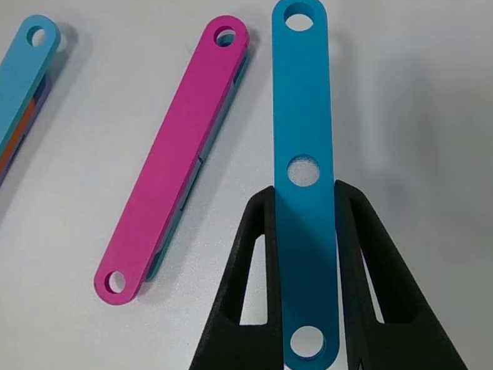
Input: Does nudging the blue strip at <301, 111> on its left side, as the camera sees it, move it farther or closer, relative to the slanted pink strip at <176, 155>?
Output: farther
Input: Suppose a light puff of air blows the slanted pink strip at <176, 155> slightly toward the camera's right. Do the slanted pink strip at <176, 155> and the blue strip at <301, 111> end up further apart or closer together?
Output: closer together
